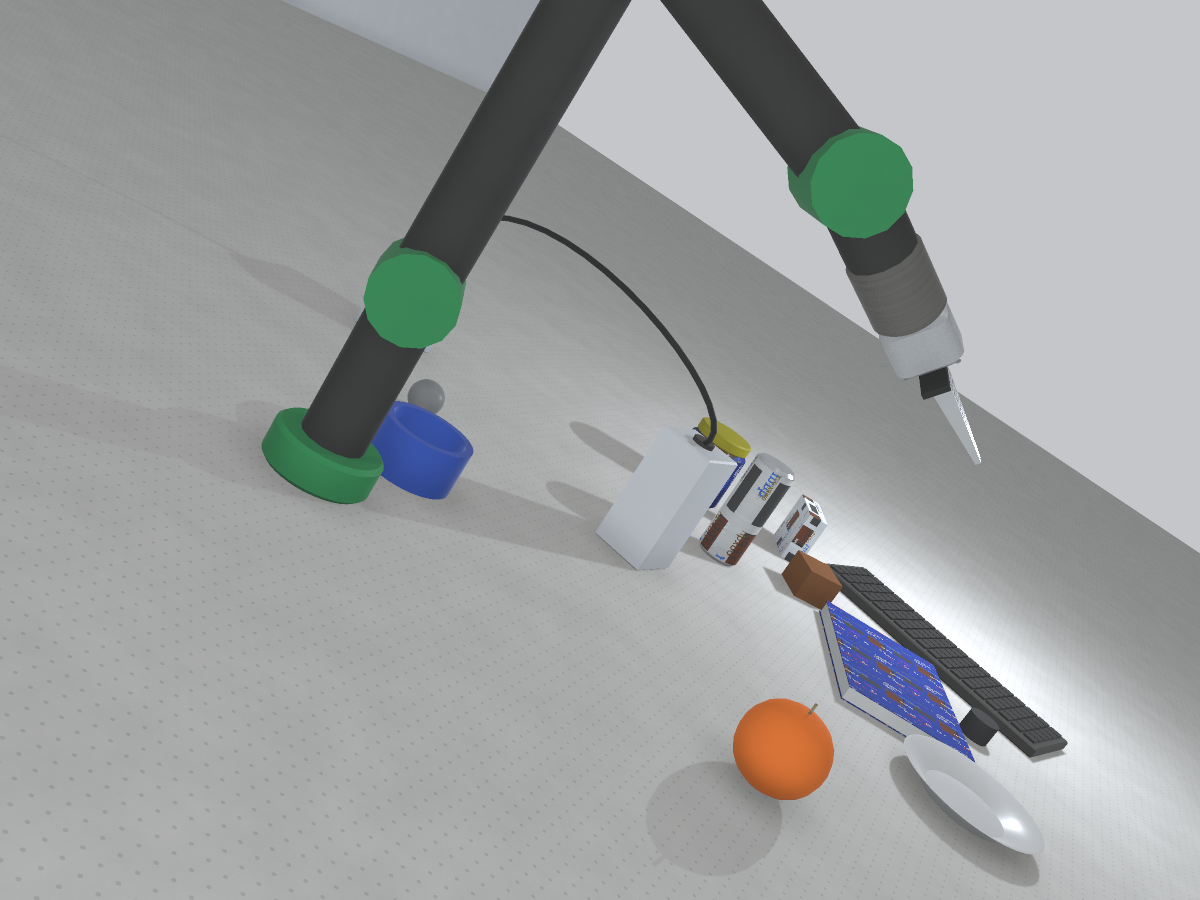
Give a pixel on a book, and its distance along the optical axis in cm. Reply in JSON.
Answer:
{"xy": [889, 681], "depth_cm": 134.7}

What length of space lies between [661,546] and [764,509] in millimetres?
196

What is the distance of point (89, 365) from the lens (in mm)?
976

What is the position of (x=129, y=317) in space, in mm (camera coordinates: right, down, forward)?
(-426, -120, 1103)

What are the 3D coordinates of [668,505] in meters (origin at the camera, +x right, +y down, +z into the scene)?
(0.070, 0.057, 1.242)

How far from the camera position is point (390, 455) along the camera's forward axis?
3.618 feet

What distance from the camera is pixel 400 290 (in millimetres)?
945

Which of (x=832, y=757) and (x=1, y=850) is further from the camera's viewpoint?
(x=832, y=757)

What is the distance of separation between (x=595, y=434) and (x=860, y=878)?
78.7cm

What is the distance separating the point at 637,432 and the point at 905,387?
9.429 feet

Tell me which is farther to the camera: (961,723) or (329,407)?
(961,723)

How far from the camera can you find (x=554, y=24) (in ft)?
2.95

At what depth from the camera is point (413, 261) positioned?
938 millimetres

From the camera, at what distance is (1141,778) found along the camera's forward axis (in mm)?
1640

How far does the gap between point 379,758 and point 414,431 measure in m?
0.49

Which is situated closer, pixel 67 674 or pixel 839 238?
pixel 67 674

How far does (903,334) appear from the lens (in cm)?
96.3

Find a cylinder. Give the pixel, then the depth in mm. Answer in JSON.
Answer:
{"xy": [978, 727], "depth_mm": 1379}

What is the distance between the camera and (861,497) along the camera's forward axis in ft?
7.34
